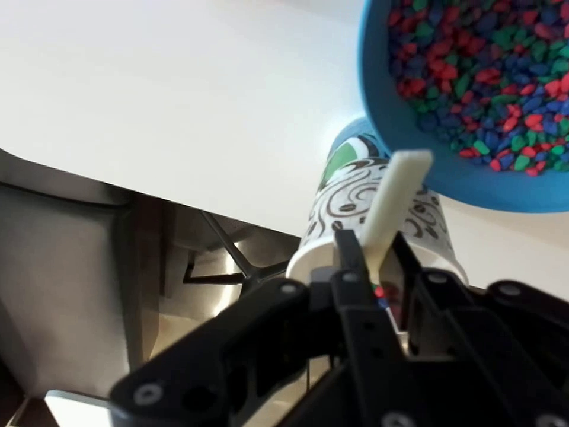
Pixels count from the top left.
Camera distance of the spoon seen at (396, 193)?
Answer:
Roughly 13.7 cm.
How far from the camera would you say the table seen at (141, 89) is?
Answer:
Roughly 28.7 cm.
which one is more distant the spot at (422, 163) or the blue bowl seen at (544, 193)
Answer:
The blue bowl seen at (544, 193).
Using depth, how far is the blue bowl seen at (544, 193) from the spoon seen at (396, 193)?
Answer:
Roughly 13.2 cm.
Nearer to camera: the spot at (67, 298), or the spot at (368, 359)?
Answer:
The spot at (368, 359).
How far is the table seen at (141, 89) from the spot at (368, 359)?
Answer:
Roughly 25.4 cm.
